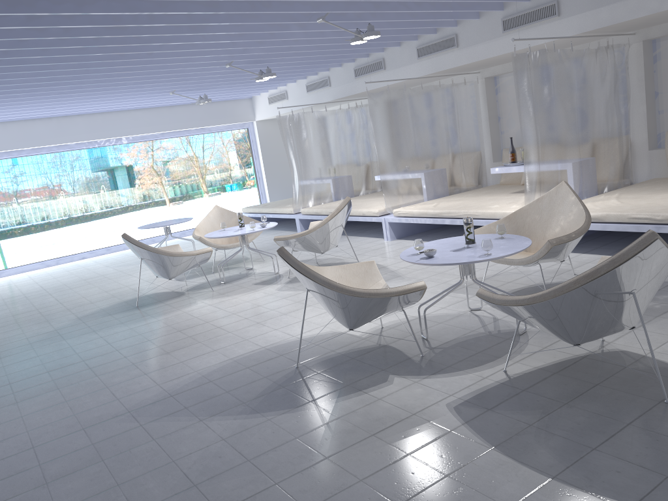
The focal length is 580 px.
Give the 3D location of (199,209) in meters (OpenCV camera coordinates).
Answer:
(-3.02, -0.92, 13.03)

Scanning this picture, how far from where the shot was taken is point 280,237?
5.92 m

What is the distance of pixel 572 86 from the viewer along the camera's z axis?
18.5ft

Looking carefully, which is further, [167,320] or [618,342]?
[167,320]

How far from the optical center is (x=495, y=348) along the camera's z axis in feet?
11.1

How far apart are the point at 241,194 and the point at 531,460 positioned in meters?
11.9

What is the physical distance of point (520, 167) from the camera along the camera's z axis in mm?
6422

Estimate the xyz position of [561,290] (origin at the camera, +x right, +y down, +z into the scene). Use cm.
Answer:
(98, 17, 250)

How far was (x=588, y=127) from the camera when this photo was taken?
19.5 ft

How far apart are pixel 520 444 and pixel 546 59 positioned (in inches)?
165

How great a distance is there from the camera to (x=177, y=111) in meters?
10.8

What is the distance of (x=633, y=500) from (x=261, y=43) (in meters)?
5.65

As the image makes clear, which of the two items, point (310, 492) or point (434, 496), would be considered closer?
point (434, 496)

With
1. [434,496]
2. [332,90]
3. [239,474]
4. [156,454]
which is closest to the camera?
[434,496]

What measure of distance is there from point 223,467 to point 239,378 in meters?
1.02

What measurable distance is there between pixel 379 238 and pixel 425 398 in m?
4.84

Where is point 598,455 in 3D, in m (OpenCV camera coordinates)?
(1.01, 0.78, 2.20)

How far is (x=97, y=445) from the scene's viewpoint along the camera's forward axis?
116 inches

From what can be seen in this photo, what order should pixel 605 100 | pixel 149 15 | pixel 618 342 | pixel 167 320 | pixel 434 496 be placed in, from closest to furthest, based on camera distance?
pixel 434 496, pixel 618 342, pixel 149 15, pixel 167 320, pixel 605 100

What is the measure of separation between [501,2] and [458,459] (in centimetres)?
556

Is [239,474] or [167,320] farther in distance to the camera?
[167,320]

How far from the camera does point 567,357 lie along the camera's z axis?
3.11 m

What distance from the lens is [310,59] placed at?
7.88 m
